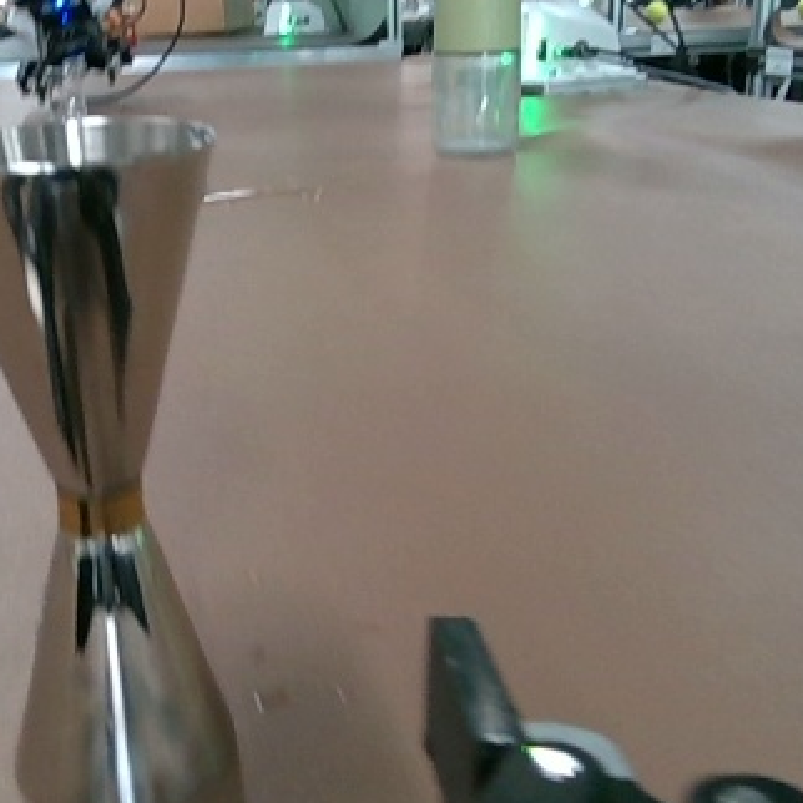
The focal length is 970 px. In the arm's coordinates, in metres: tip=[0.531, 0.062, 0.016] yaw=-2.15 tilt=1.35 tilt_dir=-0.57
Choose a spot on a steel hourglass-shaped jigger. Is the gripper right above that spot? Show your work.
Steel hourglass-shaped jigger: pixel (83, 427)
Going straight down, the gripper lands at: (204, 650)
Error right in the picture ≈ -0.014 m
Error up in the picture ≈ -0.006 m (measured parallel to the ground, though from here the point appears above the landing spot)
Picture right, in the arm's axes = (cos(yaw), sin(yaw)) = (cos(-2.15), sin(-2.15)) = (-0.547, -0.837)
Picture up, in the arm's axes = (-sin(yaw), cos(yaw)) = (0.837, -0.547)
Move = error right × picture right + error up × picture up = -0.014 × (-0.547, -0.837) + (-0.006) × (0.837, -0.547) = (0.003, 0.015) m
Goal = tip + move = (0.531, 0.062) + (0.003, 0.015) = (0.534, 0.077) m
Distance to move = √(0.003² + 0.015²) = 0.015 m
Lined up (within 0.02 m)? 0.015 < 0.02, so yes
